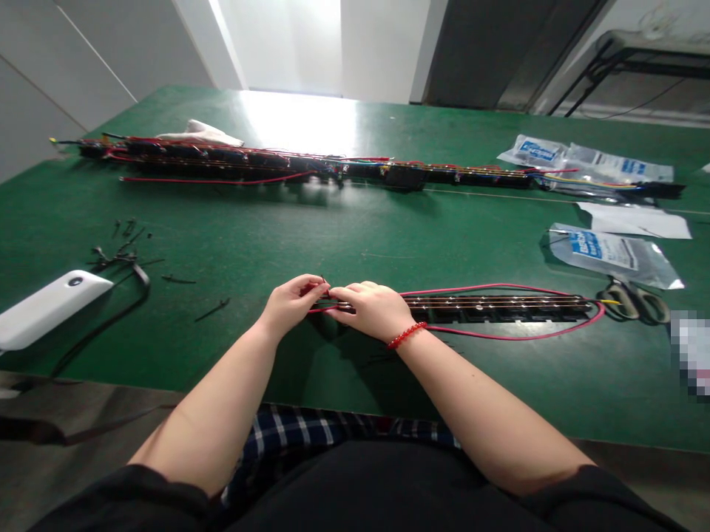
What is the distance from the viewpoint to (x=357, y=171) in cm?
63.1

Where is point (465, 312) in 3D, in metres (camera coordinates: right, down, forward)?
(0.180, 0.099, 0.380)

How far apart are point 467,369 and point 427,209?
1.468 feet

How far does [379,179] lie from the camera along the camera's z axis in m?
0.62

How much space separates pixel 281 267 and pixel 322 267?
79mm

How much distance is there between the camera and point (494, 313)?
0.39 metres

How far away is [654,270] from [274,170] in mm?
867

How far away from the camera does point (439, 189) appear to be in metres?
0.61

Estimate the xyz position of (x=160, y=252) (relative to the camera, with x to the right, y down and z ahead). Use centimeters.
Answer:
(-38.9, -3.7, 48.7)

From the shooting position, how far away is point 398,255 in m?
0.47

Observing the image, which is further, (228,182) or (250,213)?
(228,182)

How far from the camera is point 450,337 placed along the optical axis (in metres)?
0.37

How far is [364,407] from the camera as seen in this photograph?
1.051 ft

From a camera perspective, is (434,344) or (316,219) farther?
(316,219)

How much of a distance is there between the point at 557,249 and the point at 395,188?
402 mm

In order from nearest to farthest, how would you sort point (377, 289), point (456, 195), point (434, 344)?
point (434, 344) → point (377, 289) → point (456, 195)

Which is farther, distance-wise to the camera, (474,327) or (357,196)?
(357,196)

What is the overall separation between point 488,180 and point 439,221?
0.24m

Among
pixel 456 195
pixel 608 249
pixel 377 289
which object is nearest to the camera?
pixel 377 289

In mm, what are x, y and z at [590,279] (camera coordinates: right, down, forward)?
(456, 35, 444)

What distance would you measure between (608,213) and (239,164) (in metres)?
0.91

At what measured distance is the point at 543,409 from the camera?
30.7cm

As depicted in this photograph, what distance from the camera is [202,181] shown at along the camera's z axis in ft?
2.01
